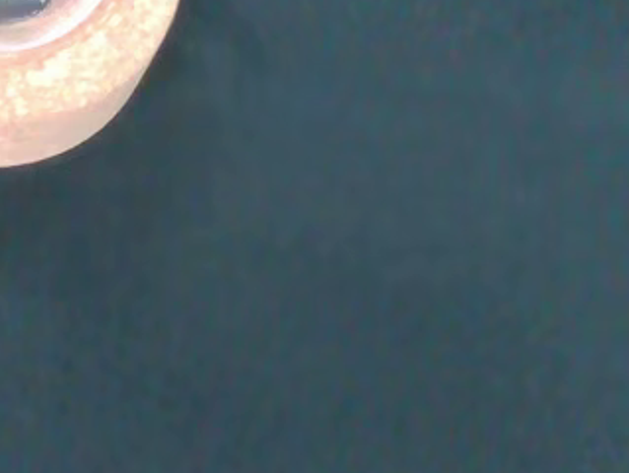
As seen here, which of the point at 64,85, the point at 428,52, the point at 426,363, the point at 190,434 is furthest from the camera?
the point at 428,52

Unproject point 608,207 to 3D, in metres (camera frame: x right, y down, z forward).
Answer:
(0.071, -0.007, 0.302)

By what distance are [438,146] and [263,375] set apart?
72 millimetres

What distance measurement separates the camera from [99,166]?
258 millimetres

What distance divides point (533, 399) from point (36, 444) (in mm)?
115

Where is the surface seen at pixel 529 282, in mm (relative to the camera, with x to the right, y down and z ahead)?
(50, 11, 289)

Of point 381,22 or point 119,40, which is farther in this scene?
point 381,22

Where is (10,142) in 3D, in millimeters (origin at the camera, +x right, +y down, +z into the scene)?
(-60, -19, 235)

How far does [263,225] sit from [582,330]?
8.1 cm

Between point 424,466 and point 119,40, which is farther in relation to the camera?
point 424,466

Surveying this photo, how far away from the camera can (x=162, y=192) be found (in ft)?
0.860

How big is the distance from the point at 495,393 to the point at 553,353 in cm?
1.8

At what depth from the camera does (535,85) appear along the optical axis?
0.996 feet

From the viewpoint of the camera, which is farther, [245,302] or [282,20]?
[282,20]

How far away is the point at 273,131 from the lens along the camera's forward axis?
0.903 feet

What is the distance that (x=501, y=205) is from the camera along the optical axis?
0.292 metres

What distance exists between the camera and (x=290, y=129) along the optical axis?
27.7cm

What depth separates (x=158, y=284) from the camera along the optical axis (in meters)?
0.257

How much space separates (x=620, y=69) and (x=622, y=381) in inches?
3.12

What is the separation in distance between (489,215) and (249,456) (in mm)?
83

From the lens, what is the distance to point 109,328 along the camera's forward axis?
25.0cm

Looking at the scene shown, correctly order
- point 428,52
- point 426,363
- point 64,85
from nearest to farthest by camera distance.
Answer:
1. point 64,85
2. point 426,363
3. point 428,52

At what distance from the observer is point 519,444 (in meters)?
0.278
